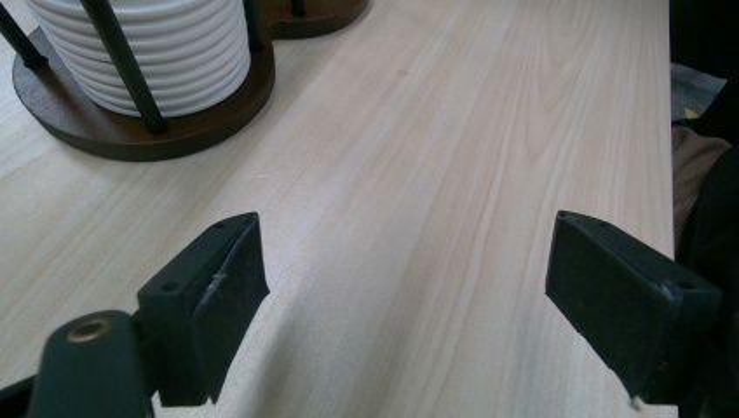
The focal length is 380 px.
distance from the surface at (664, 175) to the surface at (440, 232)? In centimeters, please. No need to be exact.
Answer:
Approximately 13 cm.
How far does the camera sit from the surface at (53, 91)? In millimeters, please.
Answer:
The surface at (53, 91) sits about 155 mm away.
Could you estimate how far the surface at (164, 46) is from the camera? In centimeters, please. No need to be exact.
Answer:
Roughly 13 cm from the viewpoint.
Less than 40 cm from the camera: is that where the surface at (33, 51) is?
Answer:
yes
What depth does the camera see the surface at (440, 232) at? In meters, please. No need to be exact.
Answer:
Looks like 0.16 m.
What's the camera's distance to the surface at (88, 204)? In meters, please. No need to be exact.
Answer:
Maybe 0.14 m.
